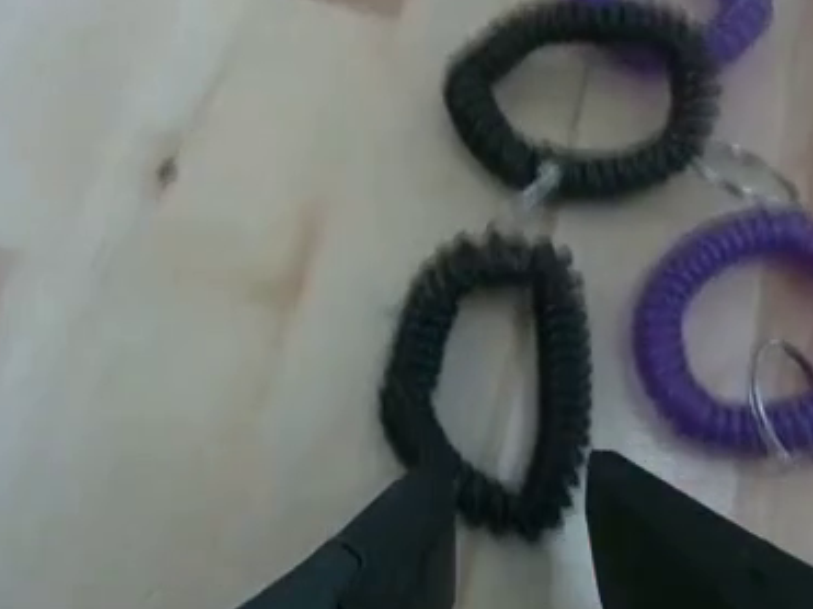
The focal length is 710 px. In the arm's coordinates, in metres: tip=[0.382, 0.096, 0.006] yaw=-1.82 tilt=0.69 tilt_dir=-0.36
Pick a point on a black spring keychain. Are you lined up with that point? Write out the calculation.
Black spring keychain: pixel (487, 377)
Where the gripper would land if lowered straight down: (505, 488)
Offset right in the picture ~ -0.003 m
Offset up in the picture ~ 0.021 m
Picture right, in the arm's axes = (cos(yaw), sin(yaw)) = (cos(-1.82), sin(-1.82)) = (-0.247, -0.969)
Picture up, in the arm's axes = (-sin(yaw), cos(yaw)) = (0.969, -0.247)
Move = offset right * picture right + offset up * picture up = -0.003 * (-0.247, -0.969) + 0.021 * (0.969, -0.247) = (0.021, -0.002) m
Target = tip + move = (0.382, 0.096) + (0.021, -0.002) = (0.403, 0.094) m
Length of the move = sqrt(0.021**2 + (-0.002)**2) = 0.021 m
Lined up (within 0.02 m)? 0.021 >= 0.02, so no
